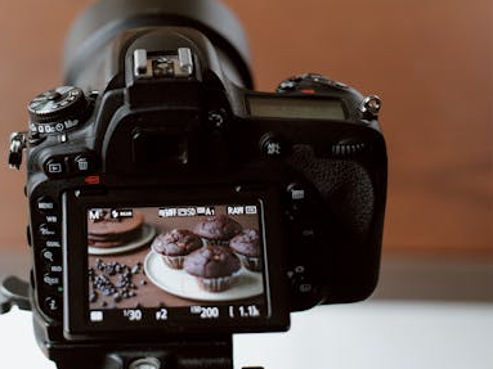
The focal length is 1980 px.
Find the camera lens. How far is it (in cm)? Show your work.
Position in the image: (152, 16)
Opposite edges: (70, 30), (241, 26)
Apparent size = sqrt((241 - 70)**2 + (30 - 26)**2) = 171 px
Actual size ~ 7.5 cm
Depth = focal length * actual size / apparent size = 1980 * 7.5 / 171 = 86.8 cm
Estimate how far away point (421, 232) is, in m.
0.978
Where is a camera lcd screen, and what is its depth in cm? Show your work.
Position in the image: (175, 265)
Opposite edges: (88, 268), (264, 264)
Apparent size = sqrt((264 - 88)**2 + (268 - 264)**2) = 176 px
Actual size ~ 6.6 cm
Depth = focal length * actual size / apparent size = 1980 * 6.6 / 176 = 74.2 cm
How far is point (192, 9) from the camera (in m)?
0.861
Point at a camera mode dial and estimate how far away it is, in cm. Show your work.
Position in the image: (57, 109)
Opposite edges: (30, 124), (84, 97)
Apparent size = sqrt((84 - 30)**2 + (124 - 97)**2) = 60 px
Actual size ~ 2.3 cm
Depth = focal length * actual size / apparent size = 1980 * 2.3 / 60 = 75.9 cm
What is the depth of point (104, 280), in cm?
74.5
